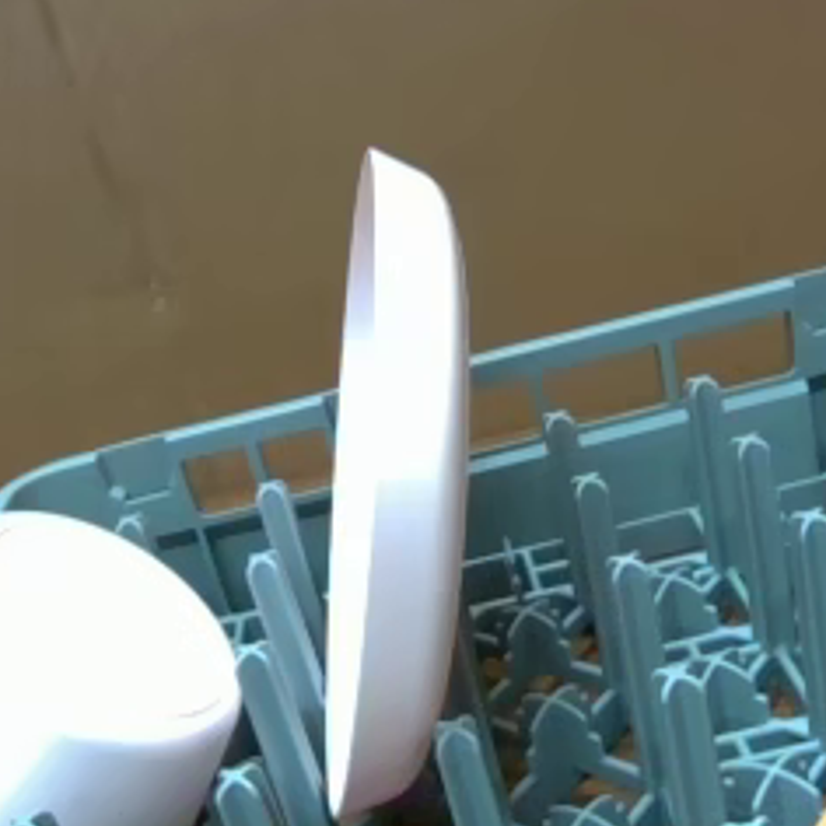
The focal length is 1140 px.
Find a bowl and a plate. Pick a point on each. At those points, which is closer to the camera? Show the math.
Bowl: at (36, 687), depth ≈ 31.0 cm
Plate: at (404, 460), depth ≈ 24.1 cm
Compare the depths: 24.1 < 31.0
Closer to the camera: plate
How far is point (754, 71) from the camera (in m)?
0.547
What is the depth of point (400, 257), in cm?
25.4
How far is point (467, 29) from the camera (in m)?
0.541
